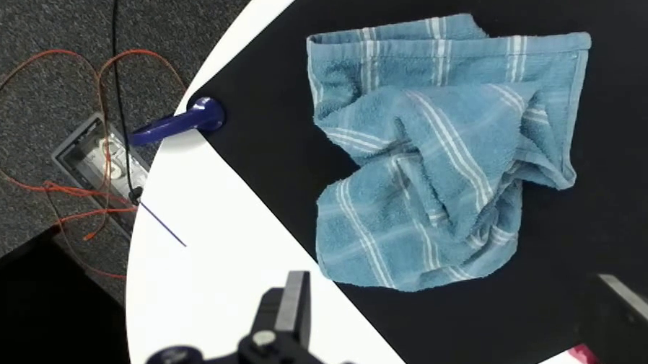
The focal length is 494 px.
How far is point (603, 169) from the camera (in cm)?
43.3
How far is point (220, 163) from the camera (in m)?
0.477
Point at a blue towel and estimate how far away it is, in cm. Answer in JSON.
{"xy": [440, 158], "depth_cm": 37.1}
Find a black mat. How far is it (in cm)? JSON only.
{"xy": [642, 136], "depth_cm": 41.7}
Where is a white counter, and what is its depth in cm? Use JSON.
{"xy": [231, 257], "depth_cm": 52.2}
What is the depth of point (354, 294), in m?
0.519
